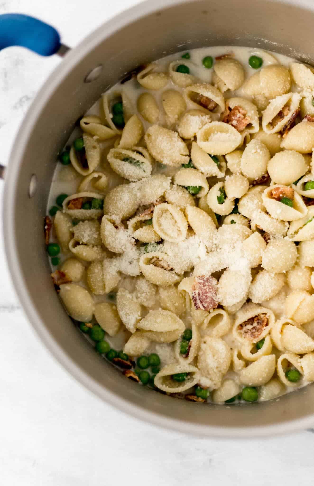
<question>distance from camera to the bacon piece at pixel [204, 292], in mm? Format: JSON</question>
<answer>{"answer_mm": 522}</answer>
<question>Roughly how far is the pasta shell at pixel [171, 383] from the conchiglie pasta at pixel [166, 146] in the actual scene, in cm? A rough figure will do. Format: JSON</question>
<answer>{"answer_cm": 15}</answer>
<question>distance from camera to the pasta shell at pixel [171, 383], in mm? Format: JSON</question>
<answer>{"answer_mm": 537}</answer>
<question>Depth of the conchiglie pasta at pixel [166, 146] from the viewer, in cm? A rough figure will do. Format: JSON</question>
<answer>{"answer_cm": 53}</answer>
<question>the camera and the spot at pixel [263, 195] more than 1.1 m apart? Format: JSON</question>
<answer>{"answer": false}</answer>
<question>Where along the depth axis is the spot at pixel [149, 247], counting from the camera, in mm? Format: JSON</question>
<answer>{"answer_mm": 535}</answer>
